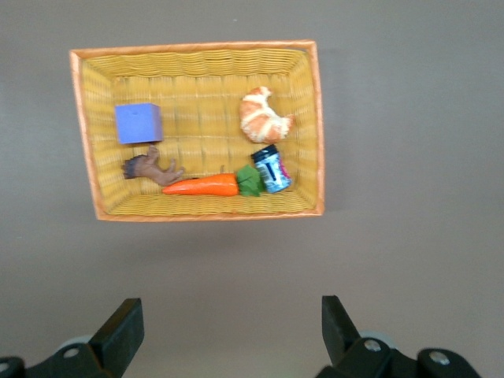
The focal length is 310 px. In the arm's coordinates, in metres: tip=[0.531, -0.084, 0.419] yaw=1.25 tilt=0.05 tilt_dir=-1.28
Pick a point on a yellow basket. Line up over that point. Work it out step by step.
Yellow basket: at (201, 58)
Where the gripper would land: (255, 192)
Offset right in the picture ≈ -0.085 m
Offset up in the picture ≈ 0.224 m
Picture right, in the arm's axes = (cos(yaw), sin(yaw)) = (cos(1.25), sin(1.25)) = (0.315, 0.949)
Picture up, in the arm's axes = (-sin(yaw), cos(yaw)) = (-0.949, 0.315)
Move = offset right · picture right + offset up · picture up = -0.085 · (0.315, 0.949) + 0.224 · (-0.949, 0.315) = (-0.239, -0.010) m
Goal = tip + move = (0.531, -0.084) + (-0.239, -0.010) = (0.292, -0.094) m
Distance to move = √((-0.239)² + (-0.010)²) = 0.239 m
Already lined up (within 0.02 m)? 0.239 ≥ 0.02, so no
